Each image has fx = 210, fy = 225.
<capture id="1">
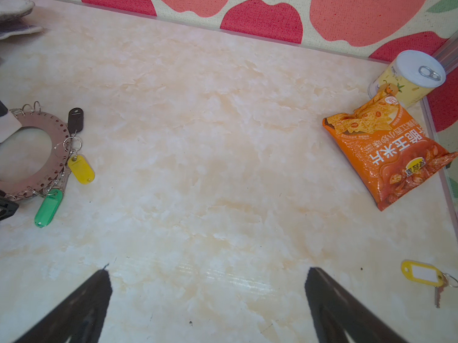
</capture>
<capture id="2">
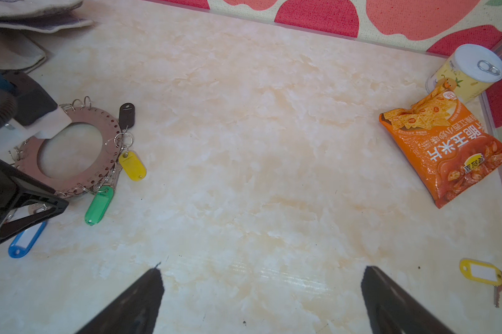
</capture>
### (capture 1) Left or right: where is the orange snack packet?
right

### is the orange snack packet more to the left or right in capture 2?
right

